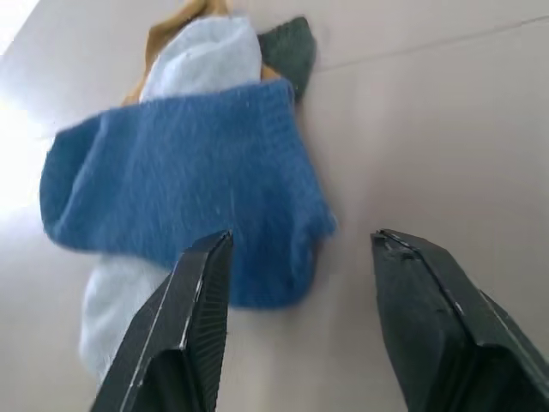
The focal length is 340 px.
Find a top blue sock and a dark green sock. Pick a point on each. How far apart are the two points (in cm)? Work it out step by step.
Top blue sock: at (143, 179), depth ≈ 14.5 cm
Dark green sock: at (288, 46), depth ≈ 15.9 cm
Difference across the image ≈ 9.0 cm
Depth difference = 15.9 - 14.5 = 1.4 cm
Straight-line distance = √(difference across the image² + depth difference²) = √(9.0² + 1.4²) = 9.1 cm
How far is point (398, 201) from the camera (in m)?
0.118
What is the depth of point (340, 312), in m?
0.108
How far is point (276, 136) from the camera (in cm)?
12.8
